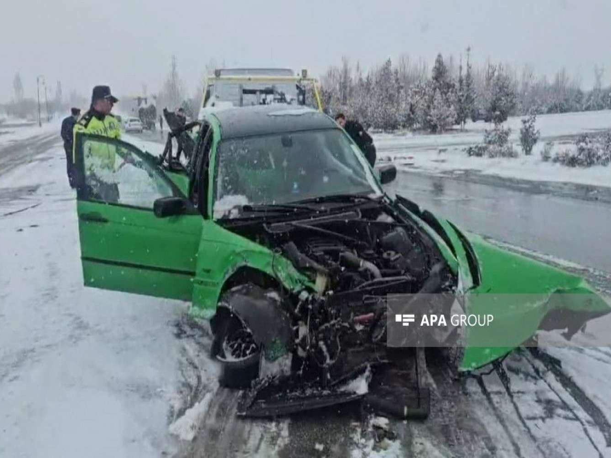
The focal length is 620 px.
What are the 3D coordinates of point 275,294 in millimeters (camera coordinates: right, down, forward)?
(-199, 431, 4107)

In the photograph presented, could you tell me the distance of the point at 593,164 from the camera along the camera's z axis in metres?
17.5

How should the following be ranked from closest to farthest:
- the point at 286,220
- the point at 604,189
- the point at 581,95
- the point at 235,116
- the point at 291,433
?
the point at 291,433, the point at 286,220, the point at 235,116, the point at 604,189, the point at 581,95

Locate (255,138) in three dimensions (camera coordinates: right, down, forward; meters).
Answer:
(-0.45, -0.81, 5.59)

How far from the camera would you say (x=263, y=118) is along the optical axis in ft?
19.5

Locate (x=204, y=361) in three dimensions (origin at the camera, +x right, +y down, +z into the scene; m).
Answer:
(-0.79, 1.03, 4.89)

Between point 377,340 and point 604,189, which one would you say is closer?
point 377,340

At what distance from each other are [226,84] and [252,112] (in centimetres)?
759

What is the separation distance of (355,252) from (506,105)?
48.5 metres

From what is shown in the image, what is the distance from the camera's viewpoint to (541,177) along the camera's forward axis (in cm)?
1660

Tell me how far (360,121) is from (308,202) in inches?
1717

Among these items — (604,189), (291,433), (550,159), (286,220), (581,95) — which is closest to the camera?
(291,433)

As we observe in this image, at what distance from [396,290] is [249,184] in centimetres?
177

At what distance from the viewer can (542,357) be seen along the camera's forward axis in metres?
4.60

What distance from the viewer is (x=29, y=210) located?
12399mm

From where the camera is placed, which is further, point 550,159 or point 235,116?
point 550,159

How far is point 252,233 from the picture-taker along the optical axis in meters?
4.70

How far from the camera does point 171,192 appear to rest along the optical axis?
5169 mm

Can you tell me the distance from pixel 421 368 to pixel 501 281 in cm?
79

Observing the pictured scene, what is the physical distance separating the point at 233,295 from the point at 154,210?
3.90ft

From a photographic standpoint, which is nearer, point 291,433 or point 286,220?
point 291,433

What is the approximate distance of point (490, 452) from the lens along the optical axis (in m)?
3.46

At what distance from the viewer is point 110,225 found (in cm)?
526
